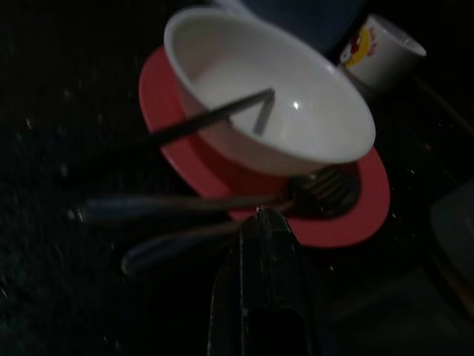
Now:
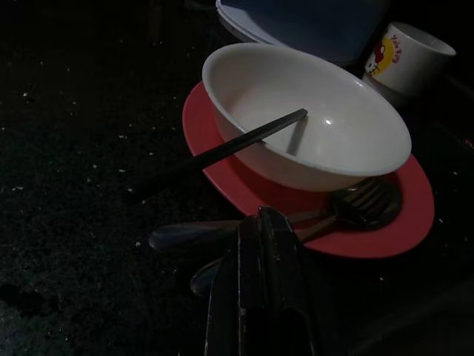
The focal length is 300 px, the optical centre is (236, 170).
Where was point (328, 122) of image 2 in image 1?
[296, 105]
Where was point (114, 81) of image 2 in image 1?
[66, 31]
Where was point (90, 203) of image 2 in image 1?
[18, 164]
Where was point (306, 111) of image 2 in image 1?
[273, 92]
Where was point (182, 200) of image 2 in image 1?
[130, 171]
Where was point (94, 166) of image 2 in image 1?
[28, 121]
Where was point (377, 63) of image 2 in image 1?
[352, 54]
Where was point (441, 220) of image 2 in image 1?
[394, 215]
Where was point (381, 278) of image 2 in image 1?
[331, 267]
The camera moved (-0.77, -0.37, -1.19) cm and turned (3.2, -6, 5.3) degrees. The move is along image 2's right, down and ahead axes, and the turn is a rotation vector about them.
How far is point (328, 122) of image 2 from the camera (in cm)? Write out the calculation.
In image 1: (296, 105)
Lens distortion: small
With the camera's turn undone = (296, 105) rotated by (-3.2, 6, -5.3) degrees = (323, 114)
Shift in y = 114 − 122 = -8 px, too small to triangulate
Depth by eye ≈ 26.0 cm
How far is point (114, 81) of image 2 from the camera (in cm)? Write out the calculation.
In image 1: (66, 31)
Lens distortion: small
With the camera's turn undone = (66, 31) rotated by (-3.2, 6, -5.3) degrees = (98, 71)
Shift in x = 98 − 114 = -16 px
Pixels from centre = 98 − 236 = -138 px
Depth = (focal length × move right − pixels from centre × move ahead) / shift = (300 × (-0.77) − (-138) × (-1.19)) / (-16) = (-231 − 164.22) / (-16) = -395.22 / (-16) = 24.7 cm
